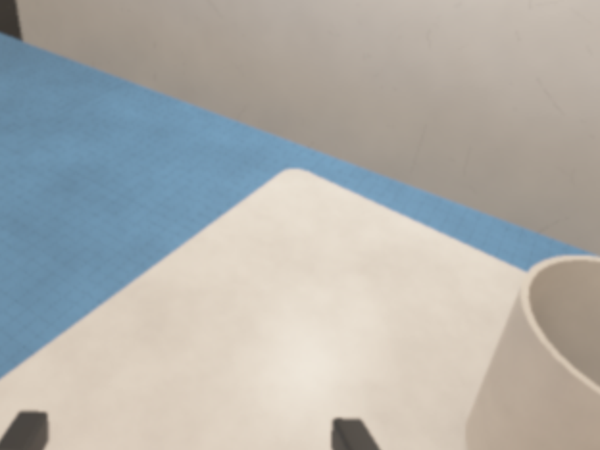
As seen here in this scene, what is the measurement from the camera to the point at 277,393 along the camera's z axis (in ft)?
0.985

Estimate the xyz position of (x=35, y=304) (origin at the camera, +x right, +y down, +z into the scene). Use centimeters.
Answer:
(-17.0, 5.2, 31.0)

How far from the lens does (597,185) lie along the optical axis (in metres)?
0.575

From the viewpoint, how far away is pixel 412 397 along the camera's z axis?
0.318 meters

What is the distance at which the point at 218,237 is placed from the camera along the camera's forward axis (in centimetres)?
39.2

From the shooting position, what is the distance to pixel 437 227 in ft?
1.475

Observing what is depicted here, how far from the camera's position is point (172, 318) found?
0.324m

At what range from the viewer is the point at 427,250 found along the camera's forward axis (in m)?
0.424

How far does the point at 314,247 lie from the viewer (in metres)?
0.404

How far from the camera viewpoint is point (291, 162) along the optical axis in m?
0.490
